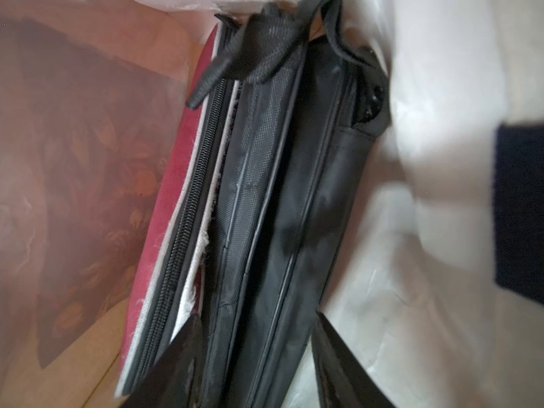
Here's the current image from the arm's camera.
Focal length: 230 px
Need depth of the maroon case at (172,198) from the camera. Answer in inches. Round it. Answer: Approximately 5 in
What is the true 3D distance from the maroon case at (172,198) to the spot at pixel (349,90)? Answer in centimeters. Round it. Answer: Approximately 11 cm
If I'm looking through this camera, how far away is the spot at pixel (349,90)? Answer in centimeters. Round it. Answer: Approximately 10 cm
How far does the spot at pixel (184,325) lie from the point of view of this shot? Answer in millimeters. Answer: Approximately 83 mm
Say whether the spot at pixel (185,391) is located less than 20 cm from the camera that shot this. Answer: Yes
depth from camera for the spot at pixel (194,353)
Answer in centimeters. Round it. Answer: Approximately 9 cm
